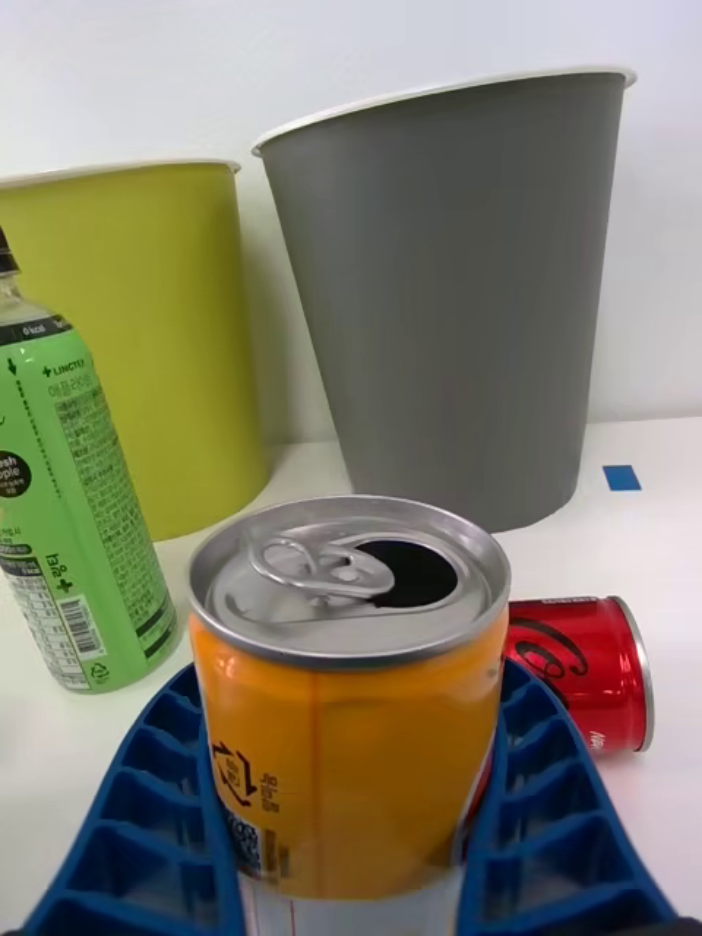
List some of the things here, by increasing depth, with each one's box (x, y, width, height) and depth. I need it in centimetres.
- red can: [506, 597, 148, 155], 18.4 cm
- green plastic bottle: [0, 228, 178, 465], 23.9 cm
- gray bin: [254, 69, 379, 462], 27.0 cm
- yellow-green bin: [0, 161, 268, 379], 31.8 cm

